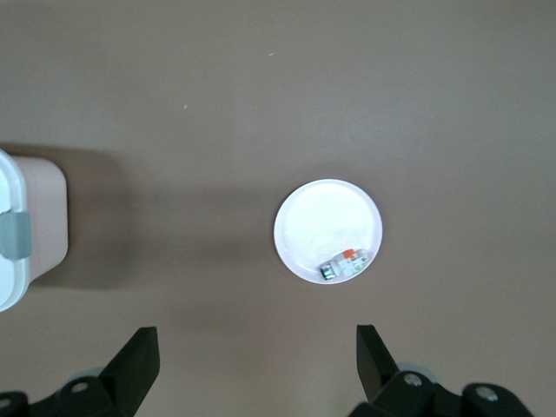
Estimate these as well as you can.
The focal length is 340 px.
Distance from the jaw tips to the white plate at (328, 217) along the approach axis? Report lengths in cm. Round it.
~42 cm
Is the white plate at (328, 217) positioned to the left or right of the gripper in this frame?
right
